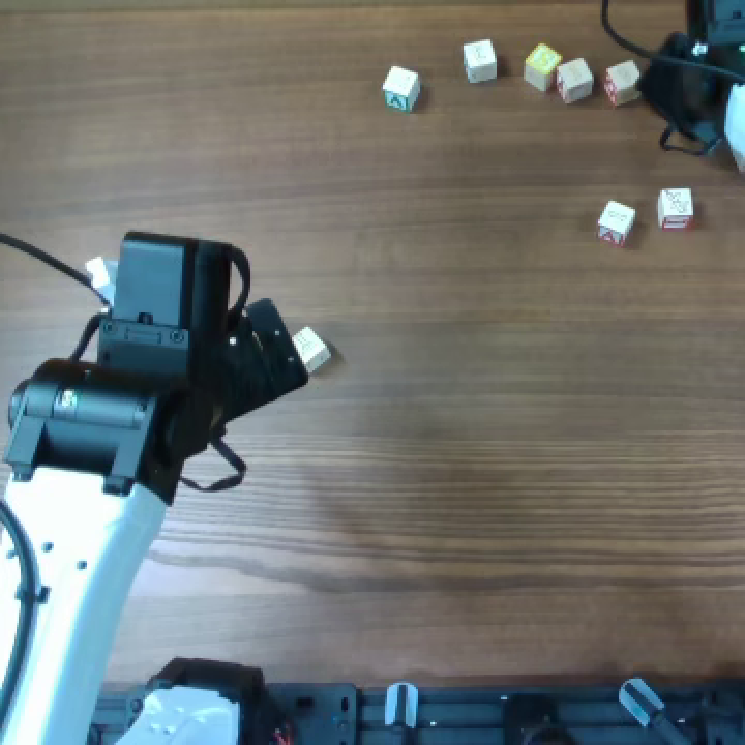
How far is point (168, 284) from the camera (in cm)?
51.1
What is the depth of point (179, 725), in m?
0.624
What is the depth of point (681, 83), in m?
0.868
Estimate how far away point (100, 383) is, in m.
0.465
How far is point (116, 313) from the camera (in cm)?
51.4
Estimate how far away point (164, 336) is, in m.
0.513
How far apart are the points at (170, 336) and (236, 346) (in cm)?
12.8
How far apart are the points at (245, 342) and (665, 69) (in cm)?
50.8
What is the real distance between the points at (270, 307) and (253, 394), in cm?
6.5
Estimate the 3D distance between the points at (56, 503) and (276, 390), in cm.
21.9
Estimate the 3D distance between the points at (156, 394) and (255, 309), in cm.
21.1
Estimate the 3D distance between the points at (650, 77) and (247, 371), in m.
0.504
